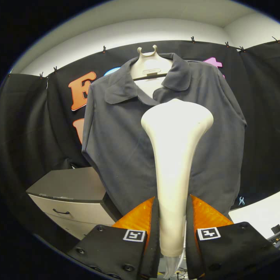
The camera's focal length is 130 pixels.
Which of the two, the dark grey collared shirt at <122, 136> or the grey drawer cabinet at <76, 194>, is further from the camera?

I'd go with the grey drawer cabinet.

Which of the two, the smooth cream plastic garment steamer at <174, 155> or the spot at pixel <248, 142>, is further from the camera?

I'd go with the spot at pixel <248, 142>.

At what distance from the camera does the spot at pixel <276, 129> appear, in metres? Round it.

It's about 0.62 m away.

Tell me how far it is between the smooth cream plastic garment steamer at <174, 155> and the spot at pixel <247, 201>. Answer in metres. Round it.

Just about 1.65 m.

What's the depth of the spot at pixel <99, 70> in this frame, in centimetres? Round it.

Approximately 91 cm.

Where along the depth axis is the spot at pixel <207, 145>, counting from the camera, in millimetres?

Approximately 304 mm.

